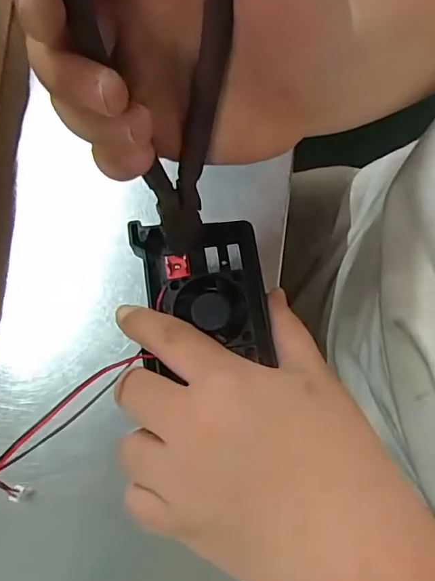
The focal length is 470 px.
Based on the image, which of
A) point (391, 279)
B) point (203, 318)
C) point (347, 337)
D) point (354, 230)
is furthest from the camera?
point (354, 230)

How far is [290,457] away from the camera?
0.174 m

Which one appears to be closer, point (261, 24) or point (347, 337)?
point (261, 24)

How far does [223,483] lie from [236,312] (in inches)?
3.42

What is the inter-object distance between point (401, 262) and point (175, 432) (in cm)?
18.1

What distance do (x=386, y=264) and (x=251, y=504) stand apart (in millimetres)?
188

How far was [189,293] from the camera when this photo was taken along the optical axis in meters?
0.239

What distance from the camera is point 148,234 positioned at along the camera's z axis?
25.6 centimetres

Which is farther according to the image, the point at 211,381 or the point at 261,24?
the point at 211,381

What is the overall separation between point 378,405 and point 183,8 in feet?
0.817

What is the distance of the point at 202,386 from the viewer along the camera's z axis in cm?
19.2

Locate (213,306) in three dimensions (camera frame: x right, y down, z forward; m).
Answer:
(-0.002, 0.009, 0.237)

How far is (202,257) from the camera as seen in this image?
25.7 centimetres

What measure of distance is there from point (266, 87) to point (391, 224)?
0.165 meters

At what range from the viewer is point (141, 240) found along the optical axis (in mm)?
257

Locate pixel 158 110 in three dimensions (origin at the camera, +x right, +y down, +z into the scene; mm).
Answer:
(-24, -74, 197)

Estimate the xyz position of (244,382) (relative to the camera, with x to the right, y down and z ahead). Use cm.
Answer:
(1.1, 3.8, 19.1)

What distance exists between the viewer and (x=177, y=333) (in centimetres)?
21.5

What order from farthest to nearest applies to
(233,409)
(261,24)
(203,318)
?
(203,318) > (233,409) > (261,24)

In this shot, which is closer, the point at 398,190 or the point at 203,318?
the point at 203,318

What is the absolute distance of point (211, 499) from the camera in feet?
0.582

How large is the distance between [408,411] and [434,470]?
0.035 meters

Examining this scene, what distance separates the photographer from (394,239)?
0.981 feet
